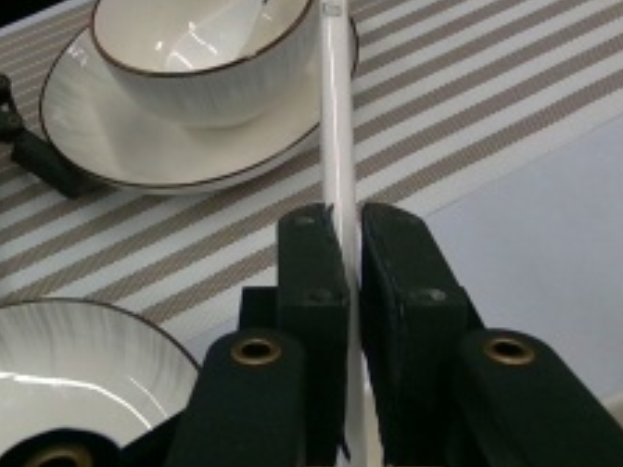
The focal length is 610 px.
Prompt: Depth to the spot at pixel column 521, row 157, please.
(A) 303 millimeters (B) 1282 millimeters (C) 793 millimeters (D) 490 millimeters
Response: A

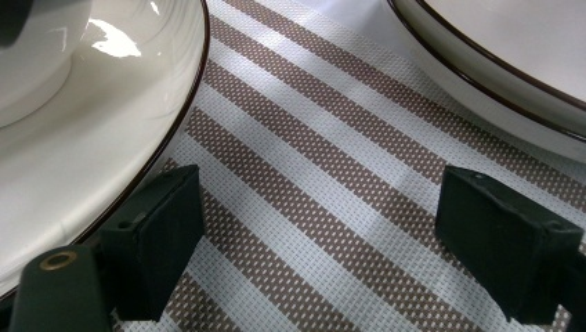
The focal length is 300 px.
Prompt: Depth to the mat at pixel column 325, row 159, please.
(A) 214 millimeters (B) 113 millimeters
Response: B

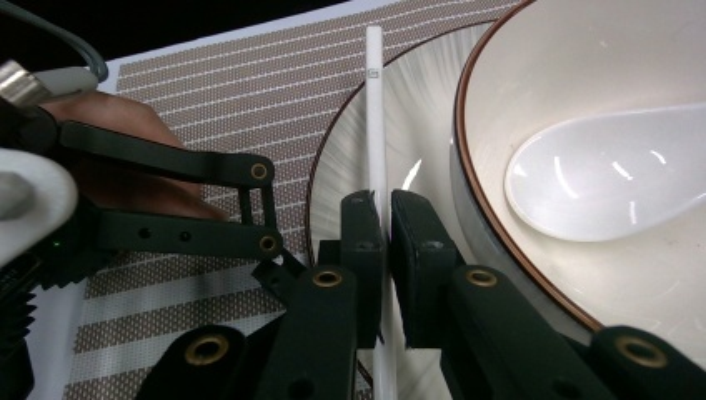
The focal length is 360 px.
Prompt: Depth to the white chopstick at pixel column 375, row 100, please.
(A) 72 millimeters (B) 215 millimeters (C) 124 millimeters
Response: C

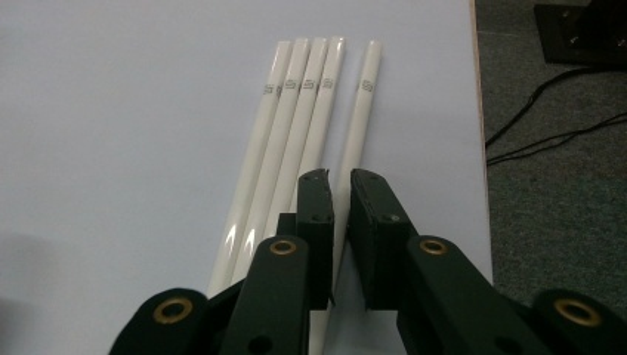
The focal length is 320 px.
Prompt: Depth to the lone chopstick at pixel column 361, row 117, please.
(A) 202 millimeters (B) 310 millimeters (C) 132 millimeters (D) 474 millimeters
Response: C

